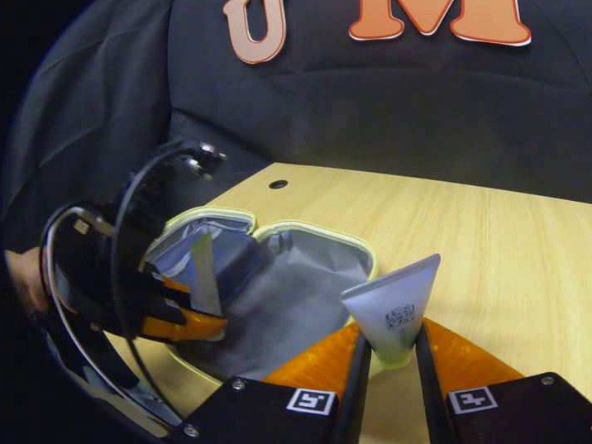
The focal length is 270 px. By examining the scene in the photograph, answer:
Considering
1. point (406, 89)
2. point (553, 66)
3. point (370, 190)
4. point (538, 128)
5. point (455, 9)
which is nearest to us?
point (553, 66)

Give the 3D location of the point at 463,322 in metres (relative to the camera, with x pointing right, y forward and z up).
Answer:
(0.200, 0.269, -0.154)

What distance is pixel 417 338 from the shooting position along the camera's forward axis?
114 millimetres

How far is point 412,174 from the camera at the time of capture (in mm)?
589

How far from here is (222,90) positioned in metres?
0.773

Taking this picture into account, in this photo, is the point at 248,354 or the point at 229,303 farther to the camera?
the point at 229,303

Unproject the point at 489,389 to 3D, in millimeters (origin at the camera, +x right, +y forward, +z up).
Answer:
(54, 53, -65)

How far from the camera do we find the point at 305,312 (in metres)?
0.354

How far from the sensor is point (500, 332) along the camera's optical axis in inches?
9.18

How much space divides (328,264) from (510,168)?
17.36 inches

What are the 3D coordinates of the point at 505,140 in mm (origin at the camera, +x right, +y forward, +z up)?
(402, 383, 187)

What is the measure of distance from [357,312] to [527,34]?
538 mm

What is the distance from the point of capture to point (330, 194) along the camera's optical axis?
62.6 centimetres

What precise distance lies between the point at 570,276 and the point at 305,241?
44.3cm

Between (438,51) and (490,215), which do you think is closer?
(438,51)

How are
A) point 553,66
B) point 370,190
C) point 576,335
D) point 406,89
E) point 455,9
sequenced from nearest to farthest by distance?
point 576,335 < point 553,66 < point 455,9 < point 406,89 < point 370,190

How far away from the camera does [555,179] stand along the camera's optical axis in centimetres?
35.3

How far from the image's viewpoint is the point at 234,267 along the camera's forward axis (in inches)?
15.20

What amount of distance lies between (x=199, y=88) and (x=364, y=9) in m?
0.670

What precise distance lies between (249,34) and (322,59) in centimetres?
27.9

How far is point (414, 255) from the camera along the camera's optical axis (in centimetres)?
39.5

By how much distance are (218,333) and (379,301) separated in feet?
0.813
